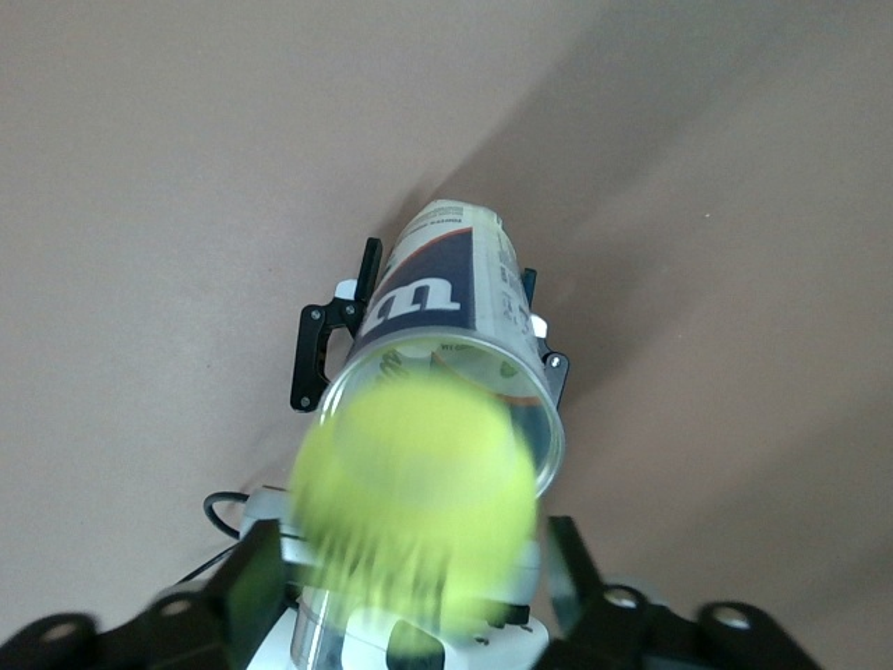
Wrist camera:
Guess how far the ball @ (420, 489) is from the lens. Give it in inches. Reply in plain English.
Its depth is about 5.5 in.
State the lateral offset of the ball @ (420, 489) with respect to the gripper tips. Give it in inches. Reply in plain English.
For the ball @ (420, 489): 0.1 in to the right.
